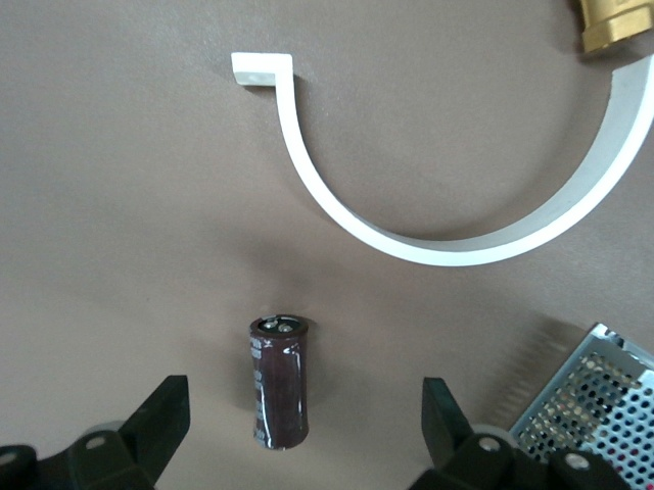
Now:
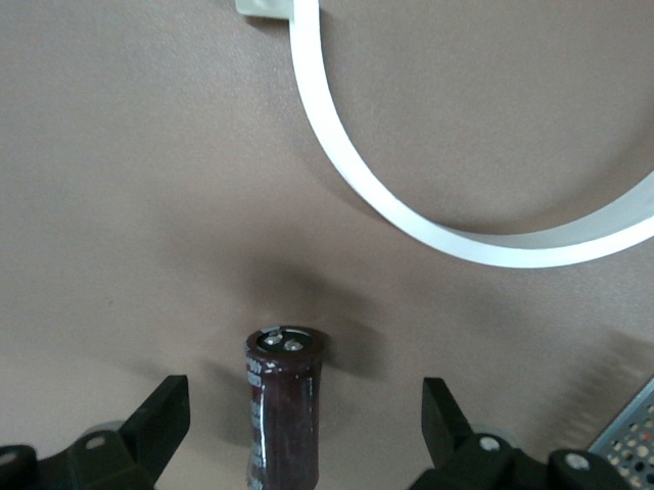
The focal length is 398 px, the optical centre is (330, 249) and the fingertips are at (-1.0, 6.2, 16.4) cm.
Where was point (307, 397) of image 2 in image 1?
[296, 366]
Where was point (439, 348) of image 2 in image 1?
[402, 330]
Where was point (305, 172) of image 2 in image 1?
[291, 196]
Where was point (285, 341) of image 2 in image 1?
[279, 325]
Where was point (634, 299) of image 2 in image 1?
[553, 288]
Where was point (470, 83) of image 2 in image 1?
[414, 127]
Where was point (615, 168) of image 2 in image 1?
[532, 186]
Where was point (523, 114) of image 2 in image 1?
[457, 148]
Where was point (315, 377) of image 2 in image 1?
[302, 352]
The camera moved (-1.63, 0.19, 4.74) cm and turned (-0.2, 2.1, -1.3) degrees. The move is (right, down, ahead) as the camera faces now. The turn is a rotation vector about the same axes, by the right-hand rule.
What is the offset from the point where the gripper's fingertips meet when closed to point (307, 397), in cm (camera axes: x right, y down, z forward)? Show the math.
Same point in image 1: (296, 366)
Lens distortion: small
With the camera's turn undone = (296, 366) rotated by (0.2, -2.1, 1.3) degrees = (279, 364)
Parallax in y = 364 - 397 = -33 px
Pixels from centre = 364 - 249 = 115 px
Depth = (focal length * move down - pixels from centre * move ahead) / parallax = (398 * 0.19 - 115 * 4.74) / (-33) = (75.62 - 545.1) / (-33) = -469.48 / (-33) = 14.2 cm
Right of the camera = (x - centre x) * depth / focal length = (307 - 330) * 14.2 / 398 = -0.8 cm
Down from the camera = (y - centre y) * depth / focal length = (397 - 249) * 14.2 / 398 = 5.3 cm
From the fingertips = (right, down, depth) - fingertips = (-0.8, 5.3, 14.2) - (-1.0, 6.2, 16.4) = (0.2, -0.9, -2.2) cm
Would closing now pinch that exact spot? maybe
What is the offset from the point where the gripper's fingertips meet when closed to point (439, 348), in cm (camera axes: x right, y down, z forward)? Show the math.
Same point in image 1: (402, 330)
Lens distortion: small
With the camera's turn undone = (402, 330) rotated by (0.2, -2.1, 1.3) degrees = (385, 330)
Parallax in x = 385 - 439 = -54 px
Pixels from centre = 385 - 330 = 55 px
Depth = (focal length * move right - pixels from centre * move ahead) / parallax = (398 * (-1.63) - 55 * 4.74) / (-54) = (-648.74 - 260.7) / (-54) = -909.44 / (-54) = 16.8 cm
Right of the camera = (x - centre x) * depth / focal length = (439 - 330) * 16.8 / 398 = 4.6 cm
Down from the camera = (y - centre y) * depth / focal length = (348 - 249) * 16.8 / 398 = 4.2 cm
From the fingertips = (right, down, depth) - fingertips = (4.6, 4.2, 16.8) - (-1.0, 6.2, 16.4) = (5.6, -2.0, 0.4) cm
Would closing now pinch that exact spot? no
